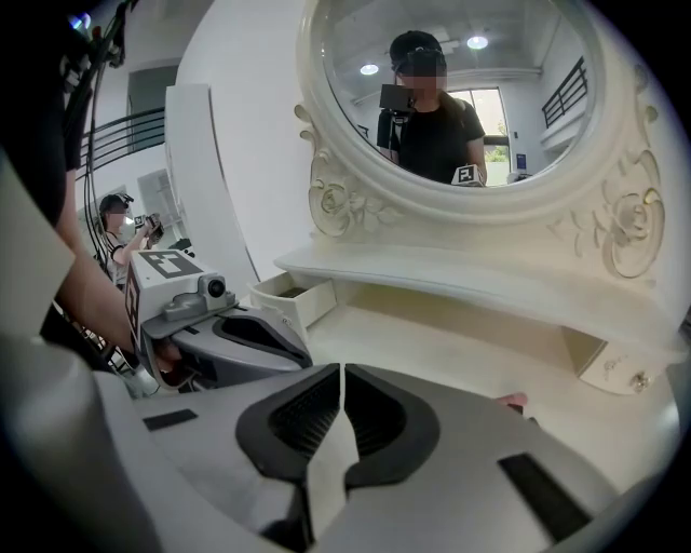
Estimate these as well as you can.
Query: In this image, which is closer: the point at column 315, row 345 or the point at column 328, row 315?
(A) the point at column 328, row 315 (B) the point at column 315, row 345
Result: (B) the point at column 315, row 345
Query: How far is the point at column 489, row 331 from where the picture was taken?
(A) 18.8 cm (B) 32.7 cm
Result: (A) 18.8 cm
Query: Is distance camera to the point at column 242, row 171 smaller than 30 cm?
(A) Yes (B) No
Result: (B) No
Query: How far is the point at column 342, row 208 beyond the point at column 488, row 367 as seen from the camera?
(A) 15.9 cm (B) 33.8 cm (C) 23.2 cm
Result: (A) 15.9 cm
Query: Tell me how far into the scene the point at column 293, row 227 sits, measured from the camera.
(A) 78.0 cm (B) 119.2 cm (C) 51.0 cm
Result: (C) 51.0 cm
